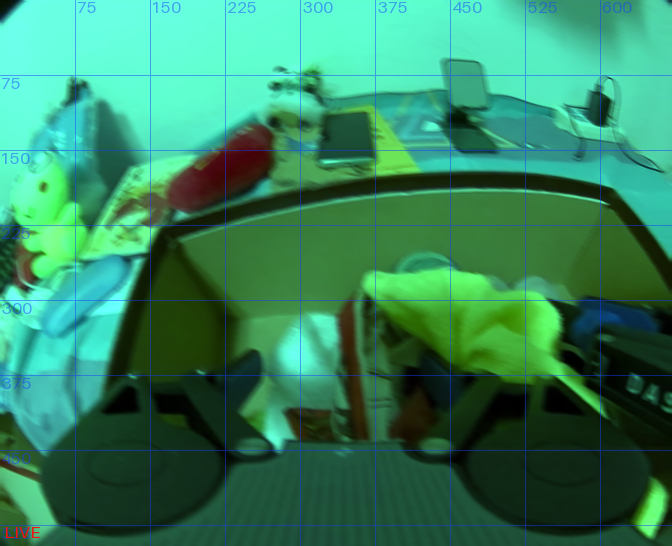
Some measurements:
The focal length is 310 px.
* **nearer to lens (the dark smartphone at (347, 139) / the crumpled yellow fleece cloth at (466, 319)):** The crumpled yellow fleece cloth
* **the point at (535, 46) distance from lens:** 379 millimeters
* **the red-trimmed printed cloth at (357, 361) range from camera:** 123 millimeters
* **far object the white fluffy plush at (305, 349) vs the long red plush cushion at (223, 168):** The long red plush cushion
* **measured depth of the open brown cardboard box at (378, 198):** 178 millimeters
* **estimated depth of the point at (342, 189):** 175 millimeters
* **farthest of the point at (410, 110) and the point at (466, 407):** The point at (410, 110)
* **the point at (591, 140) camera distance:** 418 millimeters
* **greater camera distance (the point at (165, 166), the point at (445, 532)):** The point at (165, 166)
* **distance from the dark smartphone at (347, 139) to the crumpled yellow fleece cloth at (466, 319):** 339 millimeters
